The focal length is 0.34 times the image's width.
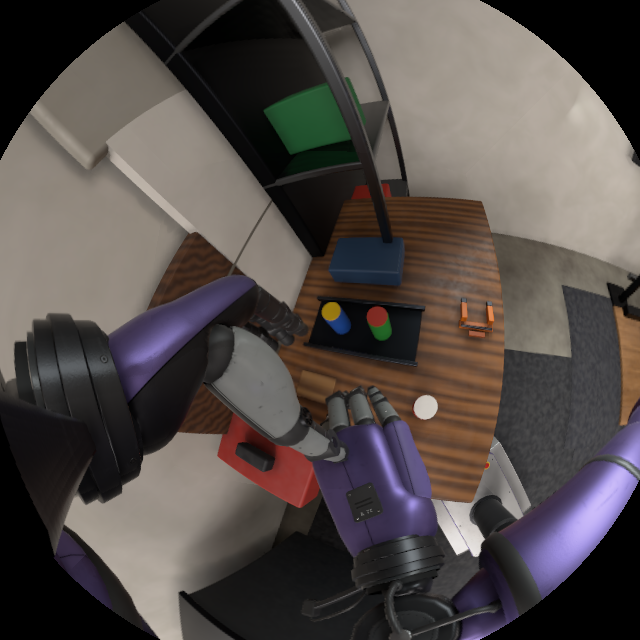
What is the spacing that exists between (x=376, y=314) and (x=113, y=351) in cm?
61.3

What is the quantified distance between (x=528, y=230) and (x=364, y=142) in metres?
2.035

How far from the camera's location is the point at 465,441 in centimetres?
47.6

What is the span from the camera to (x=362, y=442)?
0.720 feet

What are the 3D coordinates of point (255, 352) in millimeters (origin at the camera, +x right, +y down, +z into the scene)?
(-39, 20, 126)

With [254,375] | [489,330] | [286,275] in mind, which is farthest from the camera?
[286,275]

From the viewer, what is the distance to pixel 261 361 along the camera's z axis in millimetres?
127

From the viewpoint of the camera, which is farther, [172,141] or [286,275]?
[286,275]

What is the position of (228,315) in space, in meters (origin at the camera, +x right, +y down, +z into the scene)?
(-0.062, -0.003, 0.137)

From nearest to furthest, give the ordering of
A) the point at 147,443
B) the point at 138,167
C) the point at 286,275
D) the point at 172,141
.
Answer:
the point at 147,443 → the point at 138,167 → the point at 172,141 → the point at 286,275

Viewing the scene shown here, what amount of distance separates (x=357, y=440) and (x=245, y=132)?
0.785 meters

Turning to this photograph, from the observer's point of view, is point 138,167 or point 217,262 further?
point 217,262

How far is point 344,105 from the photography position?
1.066 feet

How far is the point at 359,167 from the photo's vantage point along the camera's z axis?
0.496 metres

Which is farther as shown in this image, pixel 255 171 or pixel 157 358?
pixel 255 171

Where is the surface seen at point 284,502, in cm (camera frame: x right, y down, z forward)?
(-27.3, 140.3, 122.4)

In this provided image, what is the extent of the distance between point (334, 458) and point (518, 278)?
2016 millimetres

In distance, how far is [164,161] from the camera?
0.330m

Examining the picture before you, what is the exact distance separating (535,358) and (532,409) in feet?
1.213

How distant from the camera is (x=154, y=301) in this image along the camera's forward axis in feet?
1.416

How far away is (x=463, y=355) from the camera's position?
58.6cm

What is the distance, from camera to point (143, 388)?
0.063 metres

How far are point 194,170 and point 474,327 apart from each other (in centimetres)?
96.4
